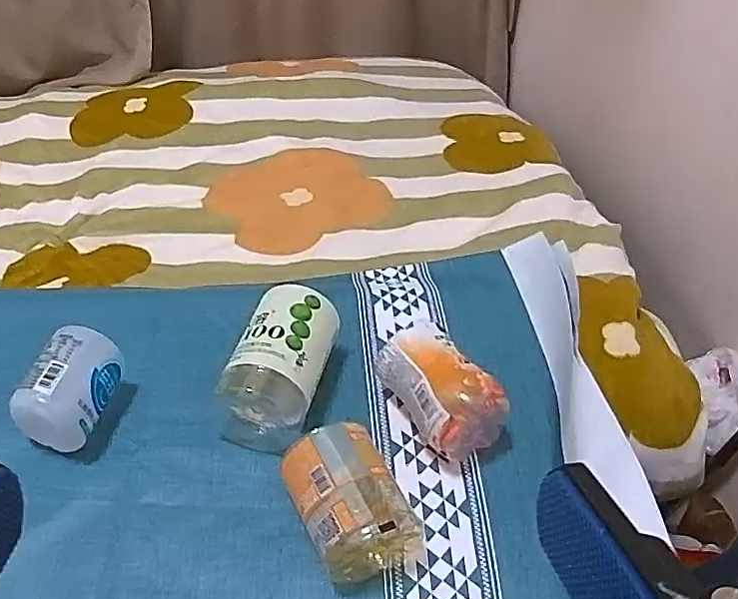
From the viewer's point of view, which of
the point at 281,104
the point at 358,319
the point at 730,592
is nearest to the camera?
the point at 730,592

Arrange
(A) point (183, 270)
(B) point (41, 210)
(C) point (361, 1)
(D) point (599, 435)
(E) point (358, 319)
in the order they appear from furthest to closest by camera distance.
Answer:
(C) point (361, 1), (B) point (41, 210), (A) point (183, 270), (E) point (358, 319), (D) point (599, 435)

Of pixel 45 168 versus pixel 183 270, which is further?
pixel 45 168

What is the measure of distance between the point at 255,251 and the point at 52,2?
927 mm

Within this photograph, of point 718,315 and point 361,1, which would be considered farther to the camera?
point 361,1

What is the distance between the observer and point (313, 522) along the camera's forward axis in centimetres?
32.8

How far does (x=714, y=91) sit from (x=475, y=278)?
58.6 centimetres

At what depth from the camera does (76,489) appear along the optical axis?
14.59 inches

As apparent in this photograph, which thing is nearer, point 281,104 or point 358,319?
point 358,319

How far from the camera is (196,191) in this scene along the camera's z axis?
96.6 centimetres

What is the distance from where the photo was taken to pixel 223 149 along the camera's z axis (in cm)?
105.6

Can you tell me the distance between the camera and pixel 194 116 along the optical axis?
1.126 meters

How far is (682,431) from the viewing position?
0.623m

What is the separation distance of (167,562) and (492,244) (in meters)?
0.635

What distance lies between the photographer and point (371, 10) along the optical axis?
1.456 meters

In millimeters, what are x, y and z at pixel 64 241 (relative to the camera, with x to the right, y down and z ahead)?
(-473, -92, 873)

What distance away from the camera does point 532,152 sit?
3.472ft

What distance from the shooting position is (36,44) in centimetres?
127.5

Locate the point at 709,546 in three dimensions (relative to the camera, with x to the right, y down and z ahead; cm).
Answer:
(53.2, 36.7, 77.5)

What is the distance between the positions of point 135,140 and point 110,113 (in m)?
0.134

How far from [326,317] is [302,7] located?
1.238 m

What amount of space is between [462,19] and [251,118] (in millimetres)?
723

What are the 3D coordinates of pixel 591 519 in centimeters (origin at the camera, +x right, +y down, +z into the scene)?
(3.9, 3.7, 9.6)
